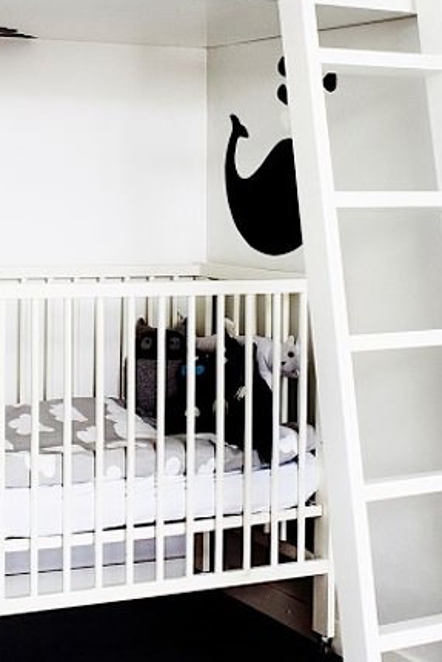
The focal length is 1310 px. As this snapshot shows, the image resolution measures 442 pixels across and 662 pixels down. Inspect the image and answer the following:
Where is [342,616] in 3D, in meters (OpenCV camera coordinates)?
(0.22, 0.52, 2.47)

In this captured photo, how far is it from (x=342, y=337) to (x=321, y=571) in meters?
0.87

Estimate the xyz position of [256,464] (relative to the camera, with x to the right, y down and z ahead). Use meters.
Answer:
(0.08, 0.30, 2.99)

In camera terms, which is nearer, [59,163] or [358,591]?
[358,591]

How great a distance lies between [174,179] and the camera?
369 centimetres

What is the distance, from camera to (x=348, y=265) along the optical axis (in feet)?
10.2

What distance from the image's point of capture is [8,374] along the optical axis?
3.50 metres

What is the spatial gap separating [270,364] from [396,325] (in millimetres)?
300

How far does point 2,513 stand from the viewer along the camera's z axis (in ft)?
8.82

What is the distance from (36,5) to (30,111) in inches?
30.9

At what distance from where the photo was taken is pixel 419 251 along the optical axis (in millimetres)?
2872

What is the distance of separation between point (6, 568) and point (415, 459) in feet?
3.88

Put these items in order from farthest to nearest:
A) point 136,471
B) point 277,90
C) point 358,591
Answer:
1. point 277,90
2. point 136,471
3. point 358,591

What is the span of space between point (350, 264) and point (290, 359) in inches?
10.9

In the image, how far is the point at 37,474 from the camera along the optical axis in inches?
107

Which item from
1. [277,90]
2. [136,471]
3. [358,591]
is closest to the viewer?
[358,591]

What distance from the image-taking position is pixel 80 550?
3.47 meters

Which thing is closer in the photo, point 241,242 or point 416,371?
point 416,371

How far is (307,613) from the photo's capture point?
3.34m

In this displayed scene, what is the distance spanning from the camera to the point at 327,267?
7.99 ft

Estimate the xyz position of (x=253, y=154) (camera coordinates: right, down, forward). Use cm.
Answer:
(9, -47, 349)

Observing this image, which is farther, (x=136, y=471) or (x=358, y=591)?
(x=136, y=471)

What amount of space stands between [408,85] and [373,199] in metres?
0.51
